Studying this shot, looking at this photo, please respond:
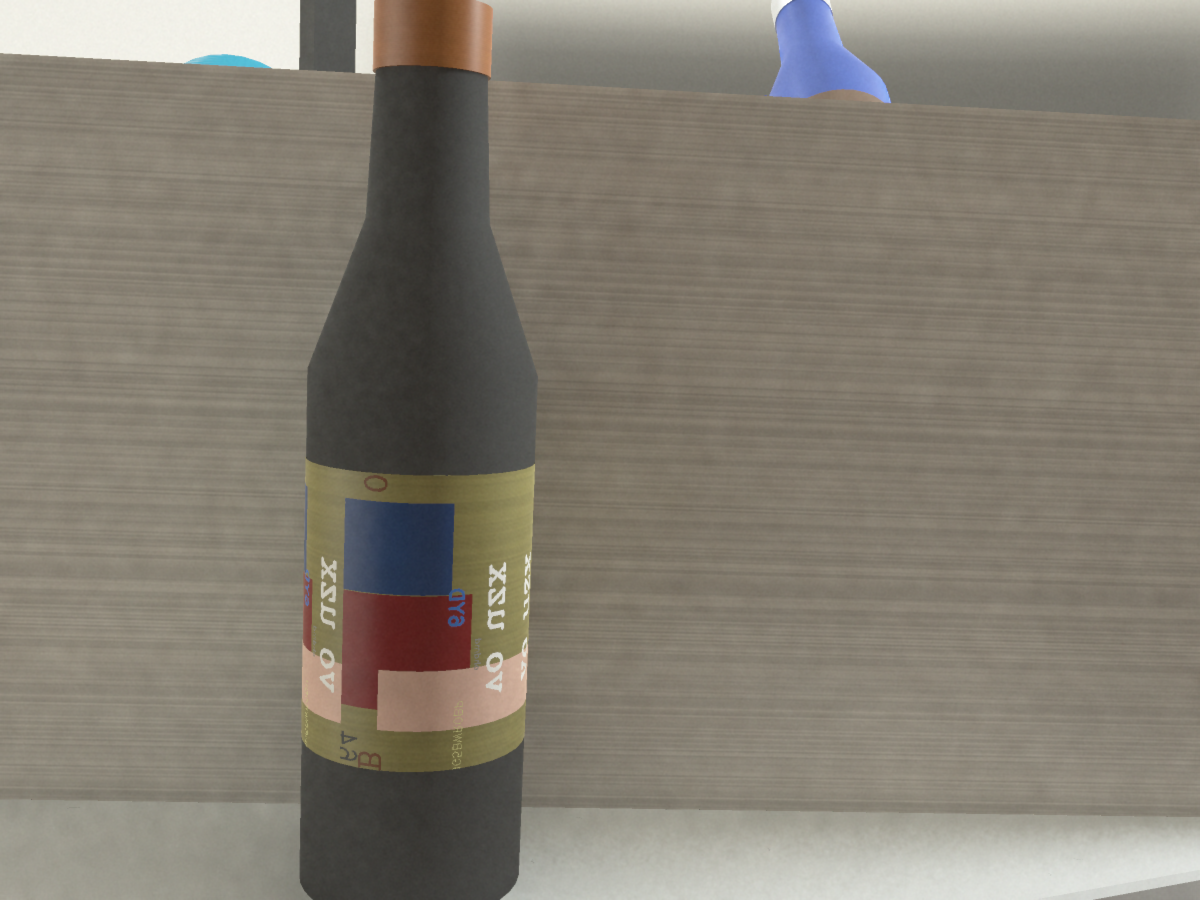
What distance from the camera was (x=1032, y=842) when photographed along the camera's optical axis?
39.8 centimetres

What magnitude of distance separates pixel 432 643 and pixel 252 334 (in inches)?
4.65

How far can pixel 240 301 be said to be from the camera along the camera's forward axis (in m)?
0.381

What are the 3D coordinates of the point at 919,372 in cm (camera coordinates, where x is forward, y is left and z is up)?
(39.8, -9.7, 2.4)

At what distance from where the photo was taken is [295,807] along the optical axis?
399 mm

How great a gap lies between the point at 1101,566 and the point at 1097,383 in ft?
0.190

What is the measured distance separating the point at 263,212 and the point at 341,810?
17.0 centimetres

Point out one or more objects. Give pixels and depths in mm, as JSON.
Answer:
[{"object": "bottle", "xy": [419, 502], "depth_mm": 317}]

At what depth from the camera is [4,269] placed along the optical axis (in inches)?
14.78

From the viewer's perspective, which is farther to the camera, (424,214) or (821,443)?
(821,443)

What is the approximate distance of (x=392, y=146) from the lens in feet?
1.059

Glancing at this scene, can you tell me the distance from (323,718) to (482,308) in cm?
11.2

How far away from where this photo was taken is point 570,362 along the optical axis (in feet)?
1.280

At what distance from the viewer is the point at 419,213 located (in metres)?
0.322

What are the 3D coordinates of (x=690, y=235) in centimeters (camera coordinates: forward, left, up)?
(38.8, -2.7, 6.4)

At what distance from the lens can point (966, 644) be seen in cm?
41.0

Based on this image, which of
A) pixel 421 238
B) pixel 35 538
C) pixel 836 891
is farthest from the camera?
pixel 35 538

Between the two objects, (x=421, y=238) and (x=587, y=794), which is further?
(x=587, y=794)
